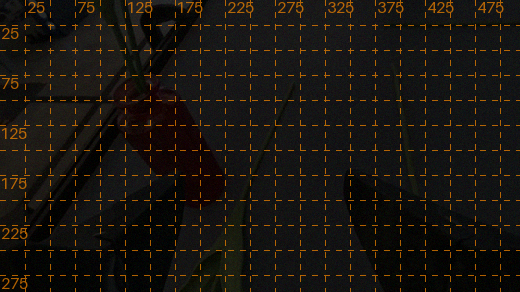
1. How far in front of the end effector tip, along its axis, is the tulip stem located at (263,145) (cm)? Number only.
18.8
